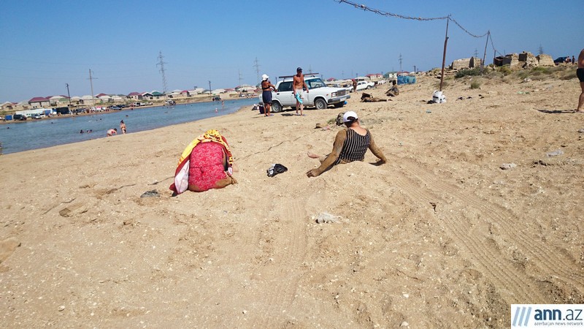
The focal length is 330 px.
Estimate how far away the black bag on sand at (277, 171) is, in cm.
593.0
